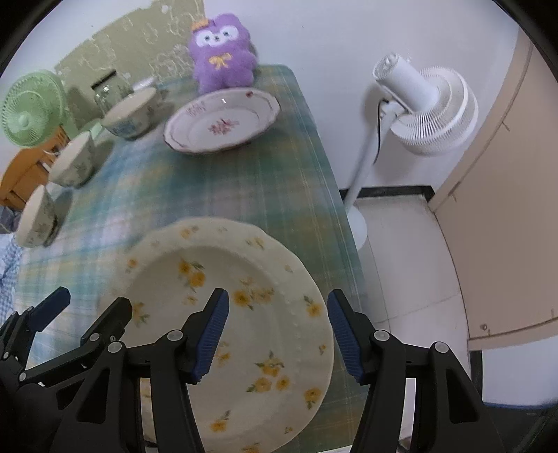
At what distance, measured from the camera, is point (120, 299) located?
0.376 ft

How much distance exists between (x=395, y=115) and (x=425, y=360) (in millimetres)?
578

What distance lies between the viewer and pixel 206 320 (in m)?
0.087

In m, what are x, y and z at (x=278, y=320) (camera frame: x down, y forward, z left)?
(0.062, 0.158, 0.000)

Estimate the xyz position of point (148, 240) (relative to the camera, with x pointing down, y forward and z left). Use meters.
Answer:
(0.002, 0.174, 0.121)

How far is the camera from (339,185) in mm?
978

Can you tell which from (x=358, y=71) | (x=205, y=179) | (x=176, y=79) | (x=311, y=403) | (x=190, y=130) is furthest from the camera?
(x=358, y=71)

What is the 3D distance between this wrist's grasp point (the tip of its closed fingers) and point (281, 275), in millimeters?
32

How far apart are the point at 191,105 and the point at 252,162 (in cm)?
17.8

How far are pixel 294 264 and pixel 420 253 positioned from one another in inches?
42.53

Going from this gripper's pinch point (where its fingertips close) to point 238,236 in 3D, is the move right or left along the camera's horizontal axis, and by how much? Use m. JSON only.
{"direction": "left", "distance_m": 0.033}

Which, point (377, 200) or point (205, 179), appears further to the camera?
point (377, 200)

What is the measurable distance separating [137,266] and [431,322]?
3.808ft

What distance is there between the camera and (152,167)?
276mm

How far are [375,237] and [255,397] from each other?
3.358 feet

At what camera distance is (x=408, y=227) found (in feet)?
3.338

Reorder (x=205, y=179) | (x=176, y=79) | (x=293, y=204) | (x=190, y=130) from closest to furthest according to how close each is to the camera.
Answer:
(x=293, y=204)
(x=205, y=179)
(x=190, y=130)
(x=176, y=79)

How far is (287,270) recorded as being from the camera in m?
0.161

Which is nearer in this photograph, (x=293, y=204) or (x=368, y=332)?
(x=368, y=332)

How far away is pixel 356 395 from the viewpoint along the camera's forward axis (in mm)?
144

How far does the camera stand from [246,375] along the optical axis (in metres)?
0.147

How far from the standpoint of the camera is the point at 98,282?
0.201m

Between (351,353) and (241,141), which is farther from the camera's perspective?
(241,141)

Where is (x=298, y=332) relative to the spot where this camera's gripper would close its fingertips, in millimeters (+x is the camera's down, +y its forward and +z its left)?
(32, 17, -14)

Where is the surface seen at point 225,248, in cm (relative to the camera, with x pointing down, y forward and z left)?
(0.8, 17.0, 4.2)

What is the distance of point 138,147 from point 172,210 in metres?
0.194

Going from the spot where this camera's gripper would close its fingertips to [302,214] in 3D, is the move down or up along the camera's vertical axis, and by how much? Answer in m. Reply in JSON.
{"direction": "up", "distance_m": 0.063}
